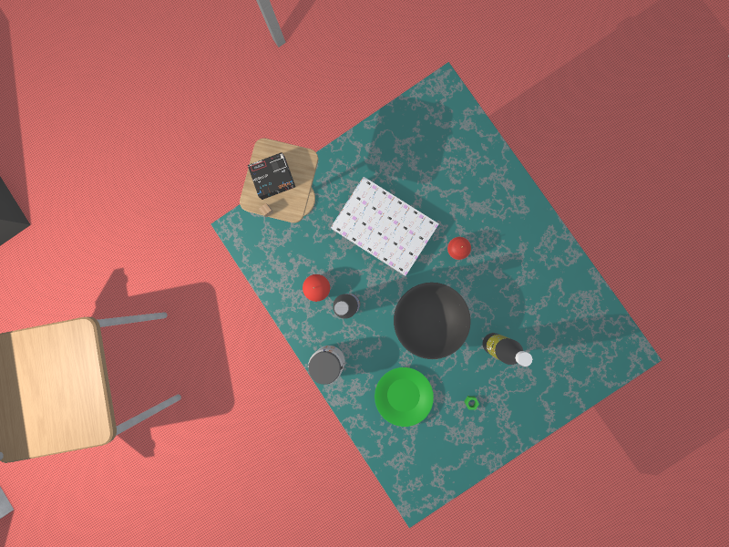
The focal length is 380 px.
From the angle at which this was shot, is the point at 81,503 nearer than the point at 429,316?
No

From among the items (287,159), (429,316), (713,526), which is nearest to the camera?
(287,159)

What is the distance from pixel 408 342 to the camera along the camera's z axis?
40.27 inches

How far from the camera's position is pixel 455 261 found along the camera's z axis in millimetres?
1068

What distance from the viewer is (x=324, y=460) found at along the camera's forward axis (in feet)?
5.64

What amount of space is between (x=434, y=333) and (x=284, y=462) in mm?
1102

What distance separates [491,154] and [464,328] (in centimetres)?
49.1

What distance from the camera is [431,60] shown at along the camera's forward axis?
69.63 inches

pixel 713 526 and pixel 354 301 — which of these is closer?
pixel 354 301

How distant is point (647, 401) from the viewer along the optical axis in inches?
65.85

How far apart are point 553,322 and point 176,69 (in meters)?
1.94

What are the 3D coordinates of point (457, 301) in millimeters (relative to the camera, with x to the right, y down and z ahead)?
(246, 73, 1013)

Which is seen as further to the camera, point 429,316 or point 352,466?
point 352,466

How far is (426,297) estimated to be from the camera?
3.465 ft

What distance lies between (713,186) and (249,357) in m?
2.20

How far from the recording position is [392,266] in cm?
104.6

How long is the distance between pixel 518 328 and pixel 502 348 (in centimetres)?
17.9

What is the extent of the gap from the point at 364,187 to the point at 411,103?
0.919 feet

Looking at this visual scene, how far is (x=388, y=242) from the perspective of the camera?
104.8cm

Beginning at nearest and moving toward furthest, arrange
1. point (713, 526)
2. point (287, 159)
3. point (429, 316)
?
point (287, 159)
point (429, 316)
point (713, 526)

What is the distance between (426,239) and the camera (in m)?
1.04

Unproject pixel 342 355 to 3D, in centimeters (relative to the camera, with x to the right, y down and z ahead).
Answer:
(-6.1, 22.1, 104.4)

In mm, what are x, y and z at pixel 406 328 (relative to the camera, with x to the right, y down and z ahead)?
(115, 150, 1048)
